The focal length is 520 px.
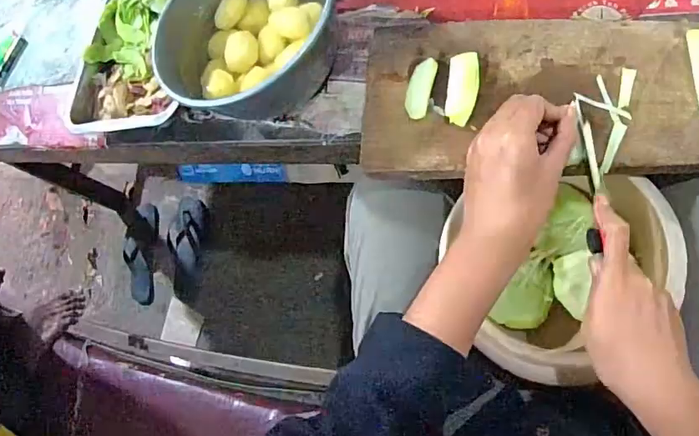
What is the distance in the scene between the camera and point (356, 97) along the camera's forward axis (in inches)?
20.39

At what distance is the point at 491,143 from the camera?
0.36 meters

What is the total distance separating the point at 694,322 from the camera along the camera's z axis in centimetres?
38.2

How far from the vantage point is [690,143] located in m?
0.36

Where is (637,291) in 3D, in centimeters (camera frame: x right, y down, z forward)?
(19.9, 5.7, 32.1)

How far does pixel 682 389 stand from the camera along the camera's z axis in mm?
292

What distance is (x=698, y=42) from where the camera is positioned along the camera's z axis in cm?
36.5

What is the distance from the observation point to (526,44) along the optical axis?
1.411 feet

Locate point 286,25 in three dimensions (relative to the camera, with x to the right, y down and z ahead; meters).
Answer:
(-0.071, -0.183, 0.484)

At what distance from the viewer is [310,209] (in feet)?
4.09

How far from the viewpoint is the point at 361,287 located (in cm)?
52.5

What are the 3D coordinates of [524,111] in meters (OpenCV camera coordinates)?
(0.130, -0.080, 0.364)
